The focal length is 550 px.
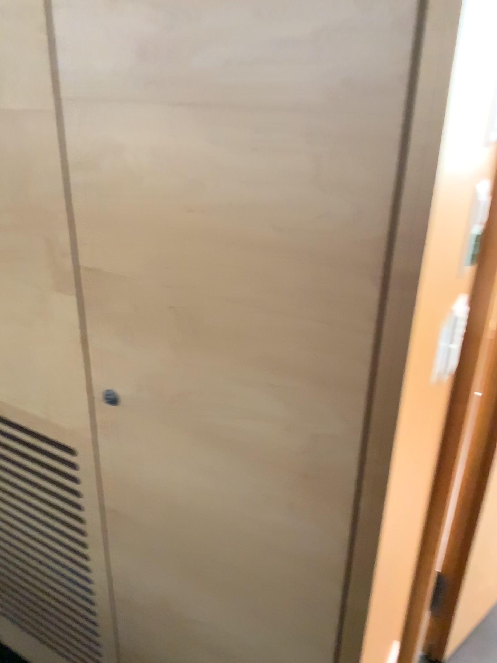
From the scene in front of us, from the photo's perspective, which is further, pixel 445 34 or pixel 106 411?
pixel 106 411

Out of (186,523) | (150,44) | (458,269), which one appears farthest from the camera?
(186,523)

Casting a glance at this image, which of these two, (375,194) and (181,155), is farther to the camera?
(181,155)

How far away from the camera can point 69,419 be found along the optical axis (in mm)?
1109

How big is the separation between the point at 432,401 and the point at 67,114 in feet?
2.56

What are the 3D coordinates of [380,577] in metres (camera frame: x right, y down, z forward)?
(0.25, 0.48, 1.05)

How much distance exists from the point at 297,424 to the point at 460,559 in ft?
3.37

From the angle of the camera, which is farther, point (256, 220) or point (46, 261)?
point (46, 261)

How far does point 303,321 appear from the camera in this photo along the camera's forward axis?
75 cm

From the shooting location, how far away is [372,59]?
59 cm

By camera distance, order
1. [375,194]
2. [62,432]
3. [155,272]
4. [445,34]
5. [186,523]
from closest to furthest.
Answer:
[445,34] → [375,194] → [155,272] → [186,523] → [62,432]

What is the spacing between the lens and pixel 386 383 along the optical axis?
2.36 feet

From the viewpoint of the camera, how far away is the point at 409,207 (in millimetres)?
626

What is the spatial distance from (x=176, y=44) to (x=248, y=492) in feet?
2.22

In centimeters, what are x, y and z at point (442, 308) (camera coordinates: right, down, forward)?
(32, -3, 91)

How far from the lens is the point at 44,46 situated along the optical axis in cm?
81

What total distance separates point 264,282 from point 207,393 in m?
0.23

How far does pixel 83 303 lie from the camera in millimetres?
963

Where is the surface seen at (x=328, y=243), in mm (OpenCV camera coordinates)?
(102, -102, 692)

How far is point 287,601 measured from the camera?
0.96m

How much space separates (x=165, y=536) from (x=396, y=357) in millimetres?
633

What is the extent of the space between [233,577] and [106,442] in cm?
35

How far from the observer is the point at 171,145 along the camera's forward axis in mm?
759
